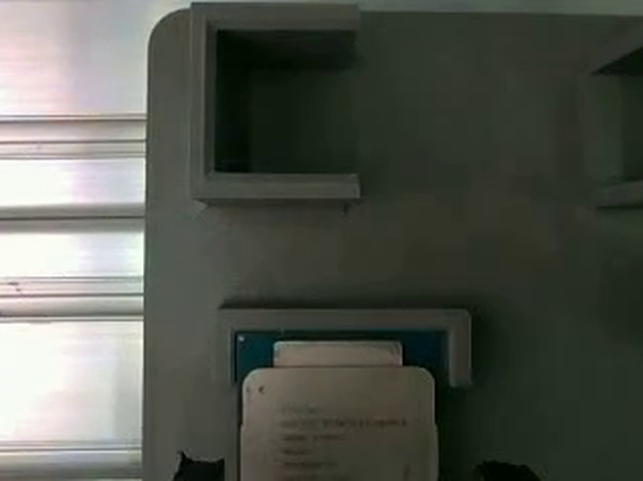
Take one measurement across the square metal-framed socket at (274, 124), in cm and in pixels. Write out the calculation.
True span ≈ 3.9 cm
Edges: (274, 5), (274, 201)
Span in the image = 201 - 5 = 196 px
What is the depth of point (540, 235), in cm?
19.3
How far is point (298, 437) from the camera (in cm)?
17.5
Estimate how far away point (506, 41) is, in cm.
19.4
